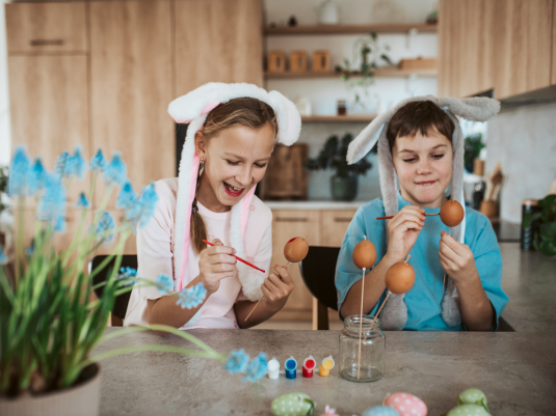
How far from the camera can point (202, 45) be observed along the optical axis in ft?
11.1

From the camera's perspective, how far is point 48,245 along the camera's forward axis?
55 centimetres

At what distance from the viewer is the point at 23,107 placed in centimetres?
350

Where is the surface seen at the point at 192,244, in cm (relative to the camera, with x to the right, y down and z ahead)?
(-26, 11, 135)

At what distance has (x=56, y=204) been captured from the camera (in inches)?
20.2

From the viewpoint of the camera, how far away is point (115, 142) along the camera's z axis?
349 centimetres

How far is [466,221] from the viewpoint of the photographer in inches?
54.6

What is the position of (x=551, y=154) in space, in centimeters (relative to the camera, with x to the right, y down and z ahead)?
(151, -30, 241)

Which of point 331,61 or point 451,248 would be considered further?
point 331,61

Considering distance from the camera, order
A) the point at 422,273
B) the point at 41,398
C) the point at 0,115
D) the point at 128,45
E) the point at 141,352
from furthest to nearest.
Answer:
the point at 0,115
the point at 128,45
the point at 422,273
the point at 141,352
the point at 41,398

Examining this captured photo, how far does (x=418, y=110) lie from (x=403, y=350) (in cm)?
74

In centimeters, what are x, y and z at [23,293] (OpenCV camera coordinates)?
(-29, 10, 51)

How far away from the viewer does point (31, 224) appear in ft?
11.5

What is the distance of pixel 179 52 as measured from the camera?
3.40m

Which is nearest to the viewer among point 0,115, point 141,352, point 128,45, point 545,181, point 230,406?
point 230,406

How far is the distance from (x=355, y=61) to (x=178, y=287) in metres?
3.10

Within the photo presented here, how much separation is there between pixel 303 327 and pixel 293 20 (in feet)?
8.27

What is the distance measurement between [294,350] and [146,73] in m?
3.01

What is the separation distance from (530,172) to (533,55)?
938mm

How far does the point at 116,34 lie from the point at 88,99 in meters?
0.54

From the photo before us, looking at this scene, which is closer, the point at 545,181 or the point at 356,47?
the point at 545,181

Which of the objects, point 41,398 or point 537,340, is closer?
point 41,398

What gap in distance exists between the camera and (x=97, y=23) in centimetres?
341
